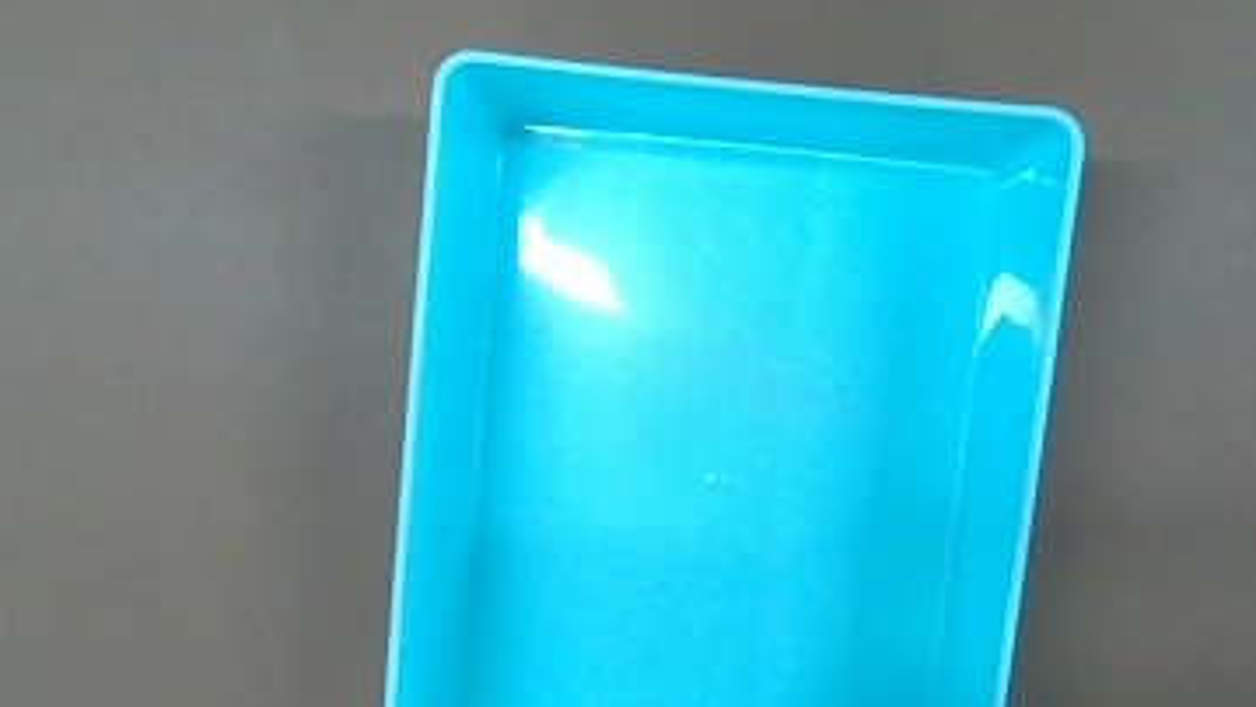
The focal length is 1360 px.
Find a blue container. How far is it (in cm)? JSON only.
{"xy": [739, 323], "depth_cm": 60.7}
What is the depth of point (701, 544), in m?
0.623
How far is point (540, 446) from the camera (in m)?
0.618
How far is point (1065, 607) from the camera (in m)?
0.623
